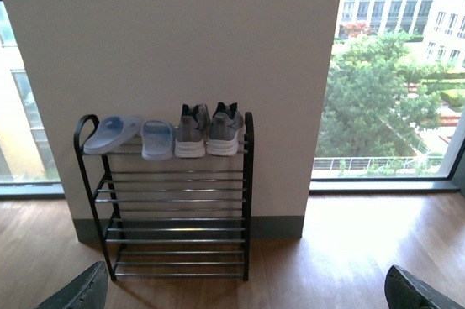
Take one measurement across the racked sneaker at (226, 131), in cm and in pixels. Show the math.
Actual span: about 14.8 cm
Opposite edges: (223, 155), (230, 104)
Span in pixels = sqrt((230 - 223)^2 + (155 - 104)^2) = 51 px
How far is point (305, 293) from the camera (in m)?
1.086
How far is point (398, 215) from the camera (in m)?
1.439
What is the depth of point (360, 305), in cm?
104.7
